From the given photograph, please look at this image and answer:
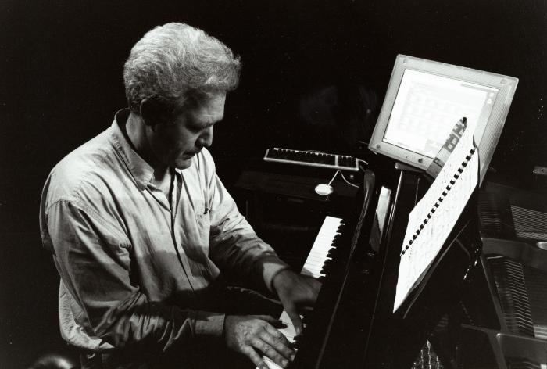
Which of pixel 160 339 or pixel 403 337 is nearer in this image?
pixel 403 337

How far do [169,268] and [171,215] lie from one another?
7.4 inches

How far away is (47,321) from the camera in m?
1.25

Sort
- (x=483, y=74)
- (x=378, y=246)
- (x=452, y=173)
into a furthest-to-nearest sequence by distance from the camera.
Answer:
(x=483, y=74), (x=378, y=246), (x=452, y=173)

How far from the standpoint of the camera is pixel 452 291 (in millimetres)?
917

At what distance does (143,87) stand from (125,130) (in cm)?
17

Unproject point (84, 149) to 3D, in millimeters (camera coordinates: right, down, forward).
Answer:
(-585, -107, 1234)

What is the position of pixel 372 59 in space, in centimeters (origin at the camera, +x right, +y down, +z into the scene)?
(58, -74, 236)

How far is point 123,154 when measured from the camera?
1287 millimetres

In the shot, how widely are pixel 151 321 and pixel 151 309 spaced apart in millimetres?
37

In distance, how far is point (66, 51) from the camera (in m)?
1.23

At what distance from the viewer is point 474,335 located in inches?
41.6

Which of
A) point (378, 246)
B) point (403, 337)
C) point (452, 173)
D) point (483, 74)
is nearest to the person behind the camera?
point (403, 337)

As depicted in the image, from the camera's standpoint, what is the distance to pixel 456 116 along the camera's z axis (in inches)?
75.8

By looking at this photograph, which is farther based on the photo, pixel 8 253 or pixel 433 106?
pixel 433 106

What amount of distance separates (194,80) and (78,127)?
0.41m

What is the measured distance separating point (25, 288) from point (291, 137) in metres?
1.60

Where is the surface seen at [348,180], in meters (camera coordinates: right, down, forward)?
(0.41, -0.02, 2.19)

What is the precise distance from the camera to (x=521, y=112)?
2223 millimetres

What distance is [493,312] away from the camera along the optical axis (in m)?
1.16

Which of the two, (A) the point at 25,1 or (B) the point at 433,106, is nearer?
(A) the point at 25,1

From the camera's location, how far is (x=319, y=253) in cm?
171

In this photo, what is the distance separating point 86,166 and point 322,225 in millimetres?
1061
